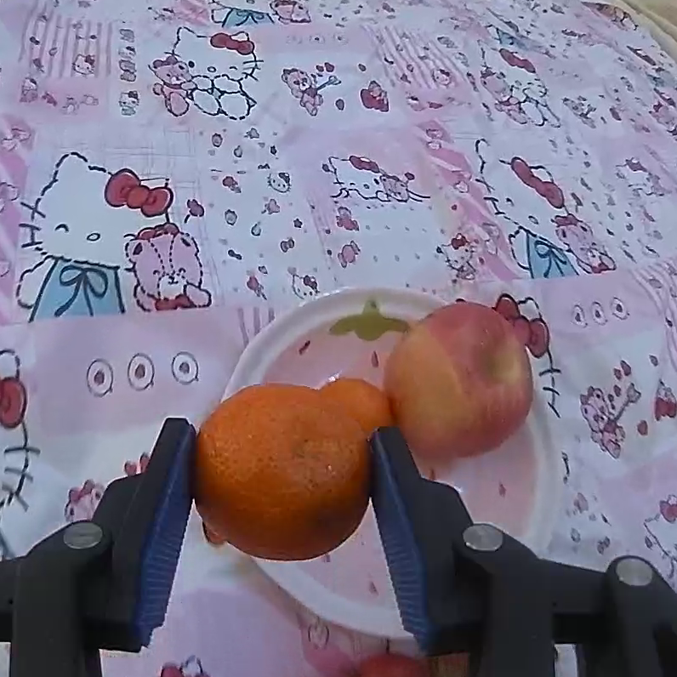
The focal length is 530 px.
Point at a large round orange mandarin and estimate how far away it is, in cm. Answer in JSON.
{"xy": [282, 473], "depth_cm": 10.2}
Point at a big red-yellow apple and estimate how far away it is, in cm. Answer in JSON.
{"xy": [457, 383], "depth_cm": 23.6}
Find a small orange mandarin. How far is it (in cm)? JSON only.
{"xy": [361, 401], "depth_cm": 25.2}
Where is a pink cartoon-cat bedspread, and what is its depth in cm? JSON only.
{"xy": [107, 117], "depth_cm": 35.2}
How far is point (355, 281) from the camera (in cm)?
32.1
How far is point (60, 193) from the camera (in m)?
0.311
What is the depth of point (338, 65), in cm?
44.0
